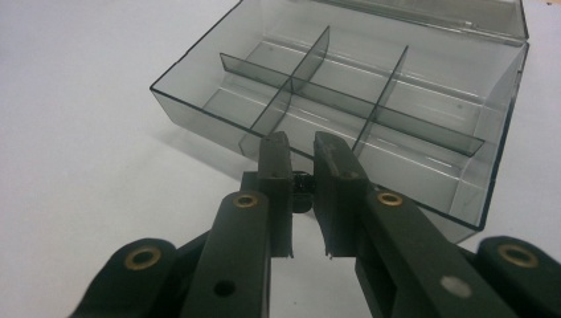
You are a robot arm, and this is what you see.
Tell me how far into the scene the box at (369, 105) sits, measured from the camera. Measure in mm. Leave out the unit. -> 175
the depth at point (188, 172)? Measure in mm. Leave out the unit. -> 189
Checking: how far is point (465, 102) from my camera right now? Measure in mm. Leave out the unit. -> 195
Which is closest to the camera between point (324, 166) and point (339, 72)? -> point (324, 166)
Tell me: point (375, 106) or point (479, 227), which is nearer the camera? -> point (479, 227)
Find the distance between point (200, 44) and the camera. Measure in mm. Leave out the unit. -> 189
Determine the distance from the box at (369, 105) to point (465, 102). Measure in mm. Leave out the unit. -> 74
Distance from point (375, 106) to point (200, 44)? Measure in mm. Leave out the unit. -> 119
